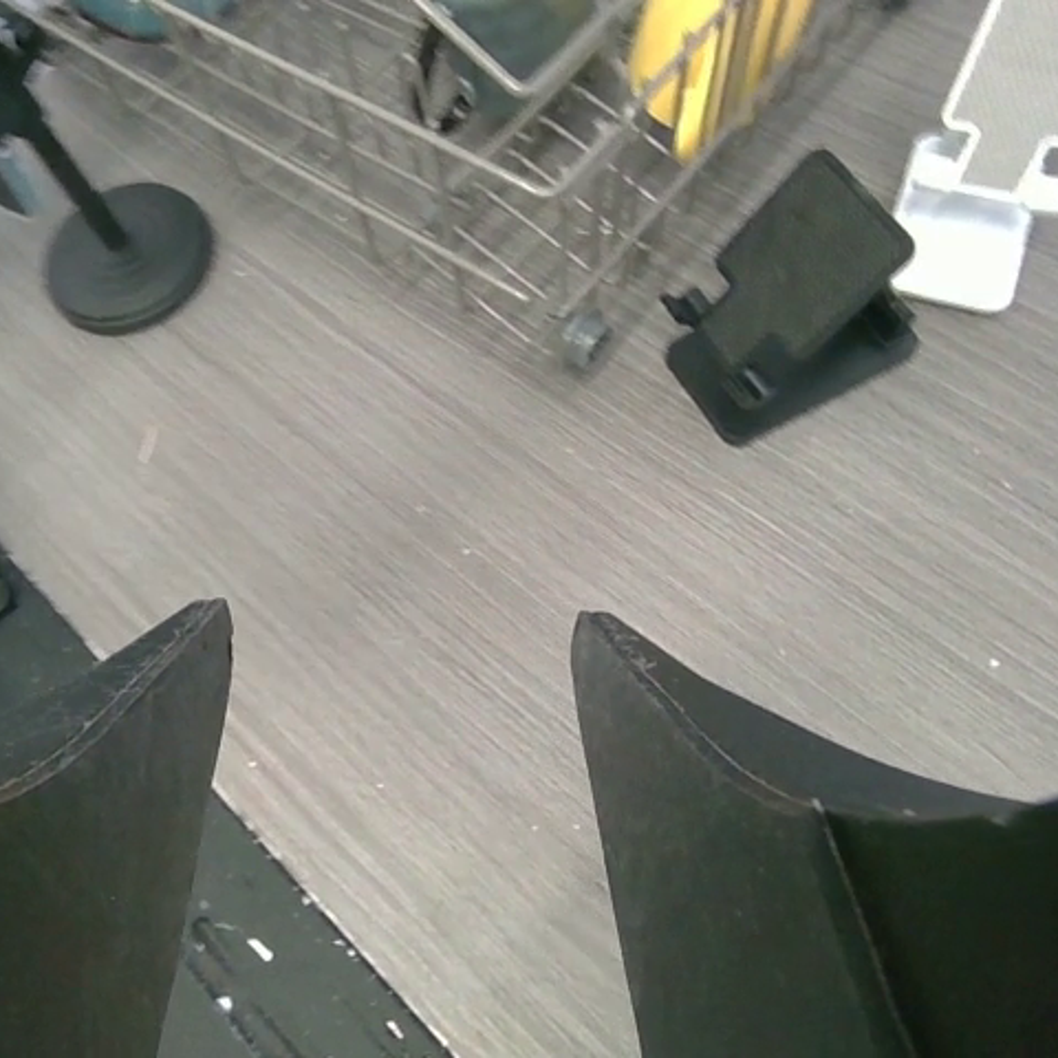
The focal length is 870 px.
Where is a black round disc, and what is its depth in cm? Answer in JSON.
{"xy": [128, 292], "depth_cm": 52.5}
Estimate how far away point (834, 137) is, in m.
0.504
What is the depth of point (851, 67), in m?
0.520
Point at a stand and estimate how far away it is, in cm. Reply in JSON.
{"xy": [810, 320], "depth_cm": 37.7}
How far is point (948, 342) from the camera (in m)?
0.446
